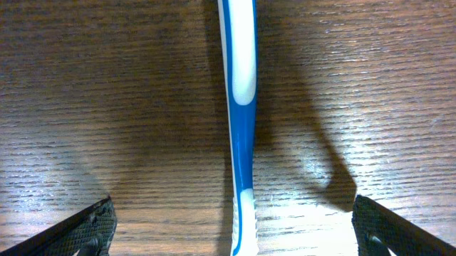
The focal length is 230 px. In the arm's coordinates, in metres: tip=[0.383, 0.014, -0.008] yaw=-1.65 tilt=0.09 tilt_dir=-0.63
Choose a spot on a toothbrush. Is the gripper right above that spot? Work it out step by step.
Toothbrush: pixel (236, 10)
Where the gripper would land: (225, 206)
Gap right in the picture ≈ 0.002 m
Gap up in the picture ≈ 0.074 m
Picture right, in the arm's axes = (cos(yaw), sin(yaw)) = (cos(-1.65), sin(-1.65)) = (-0.079, -0.997)
Picture up, in the arm's axes = (-sin(yaw), cos(yaw)) = (0.997, -0.079)
Move = gap right × picture right + gap up × picture up = 0.002 × (-0.079, -0.997) + 0.074 × (0.997, -0.079) = (0.074, -0.008) m
Target = tip + move = (0.383, 0.014) + (0.074, -0.008) = (0.457, 0.006) m
Distance to move = √(0.074² + (-0.008)²) = 0.074 m
Lined up (within 0.02 m)? 0.074 ≥ 0.02, so no
